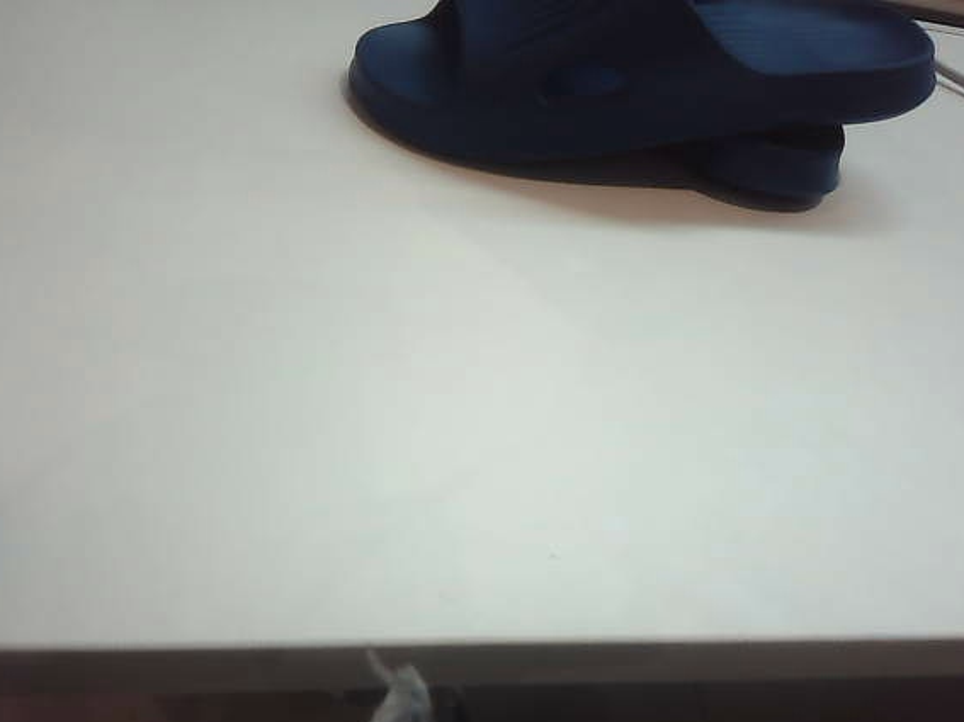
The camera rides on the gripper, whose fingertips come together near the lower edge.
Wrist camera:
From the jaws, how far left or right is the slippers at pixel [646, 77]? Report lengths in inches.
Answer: right 2.6 inches
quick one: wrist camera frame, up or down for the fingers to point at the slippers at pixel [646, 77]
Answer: up
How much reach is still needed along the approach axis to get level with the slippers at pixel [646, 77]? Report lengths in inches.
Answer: 12.0 inches
